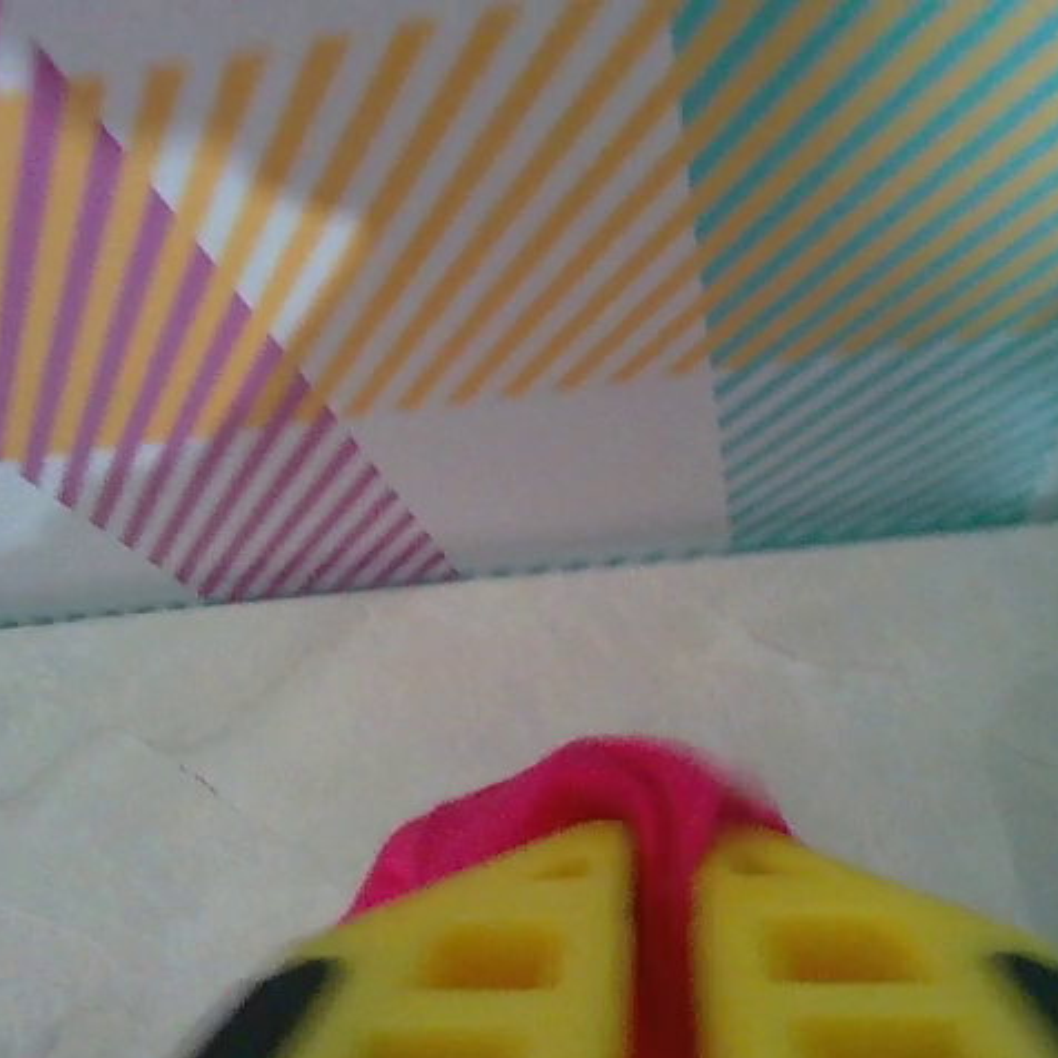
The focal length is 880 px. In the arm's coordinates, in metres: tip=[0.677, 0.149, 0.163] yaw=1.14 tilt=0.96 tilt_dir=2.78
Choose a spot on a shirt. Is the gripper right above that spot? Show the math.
Shirt: at (592, 790)
Spot straight below the gripper: (661, 865)
Error right in the image ≈ -0.008 m
Error up in the image ≈ 0.010 m
Image right, in the arm's axes = (cos(yaw), sin(yaw)) = (cos(1.14), sin(1.14)) = (0.418, 0.909)
Image up, in the arm's axes = (-sin(yaw), cos(yaw)) = (-0.909, 0.418)
Move = error right × image right + error up × image up = -0.008 × (0.418, 0.909) + 0.010 × (-0.909, 0.418) = (-0.012, -0.003) m
Goal = tip + move = (0.677, 0.149) + (-0.012, -0.003) = (0.665, 0.146) m
Distance to move = √((-0.012)² + (-0.003)²) = 0.012 m
Lined up (within 0.02 m)? 0.012 < 0.02, so yes
